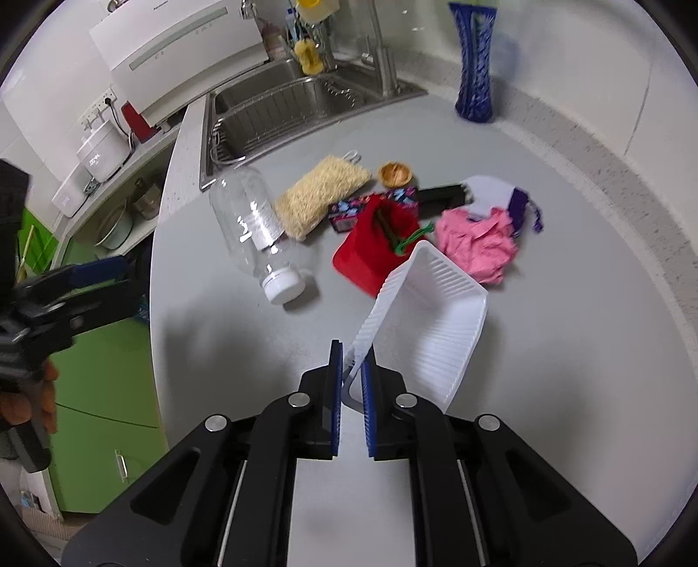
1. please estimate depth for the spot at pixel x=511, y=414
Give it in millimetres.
142 mm
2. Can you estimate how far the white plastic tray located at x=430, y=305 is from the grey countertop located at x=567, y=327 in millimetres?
126 mm
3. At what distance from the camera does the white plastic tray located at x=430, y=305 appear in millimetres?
150 mm
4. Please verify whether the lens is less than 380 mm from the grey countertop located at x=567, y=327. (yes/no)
Yes
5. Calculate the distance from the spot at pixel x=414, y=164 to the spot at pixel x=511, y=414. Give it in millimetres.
256 mm
